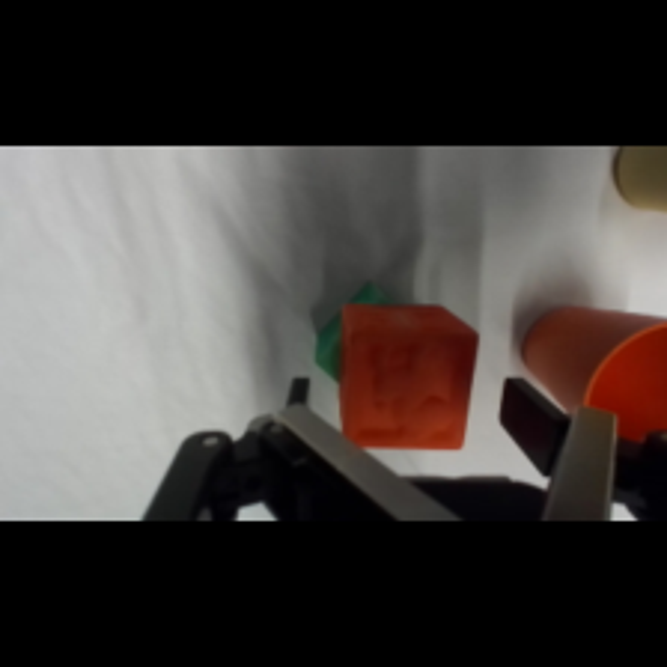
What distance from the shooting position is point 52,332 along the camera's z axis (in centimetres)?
24.9

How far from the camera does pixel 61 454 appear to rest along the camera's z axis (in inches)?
10.85

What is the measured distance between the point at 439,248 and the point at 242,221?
131mm

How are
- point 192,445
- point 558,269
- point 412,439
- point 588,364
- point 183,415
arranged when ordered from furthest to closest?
point 183,415 → point 558,269 → point 588,364 → point 412,439 → point 192,445

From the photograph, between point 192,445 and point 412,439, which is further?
point 412,439

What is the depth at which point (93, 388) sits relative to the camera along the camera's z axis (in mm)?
262

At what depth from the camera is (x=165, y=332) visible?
0.251 m

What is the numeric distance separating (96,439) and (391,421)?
0.239 meters

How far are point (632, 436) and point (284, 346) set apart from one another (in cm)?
22.9

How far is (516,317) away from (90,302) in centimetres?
29.5

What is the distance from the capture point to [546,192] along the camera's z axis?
0.766ft

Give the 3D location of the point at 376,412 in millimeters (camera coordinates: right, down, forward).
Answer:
(18, 33, 157)

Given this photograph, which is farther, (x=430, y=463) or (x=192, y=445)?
(x=430, y=463)

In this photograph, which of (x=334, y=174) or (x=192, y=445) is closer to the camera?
(x=192, y=445)

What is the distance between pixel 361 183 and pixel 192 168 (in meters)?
0.106

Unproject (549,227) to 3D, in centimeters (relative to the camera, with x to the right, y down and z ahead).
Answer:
(14.3, -7.4, 24.0)

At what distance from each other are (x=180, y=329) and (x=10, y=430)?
155 mm

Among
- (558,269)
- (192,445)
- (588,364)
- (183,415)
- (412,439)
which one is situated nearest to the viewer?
(192,445)

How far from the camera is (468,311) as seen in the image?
0.834ft

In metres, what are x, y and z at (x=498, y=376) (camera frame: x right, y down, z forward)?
(0.123, 0.029, 0.269)

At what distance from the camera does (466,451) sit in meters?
0.286

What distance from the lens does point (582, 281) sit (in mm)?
251

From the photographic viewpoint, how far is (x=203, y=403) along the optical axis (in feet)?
0.879
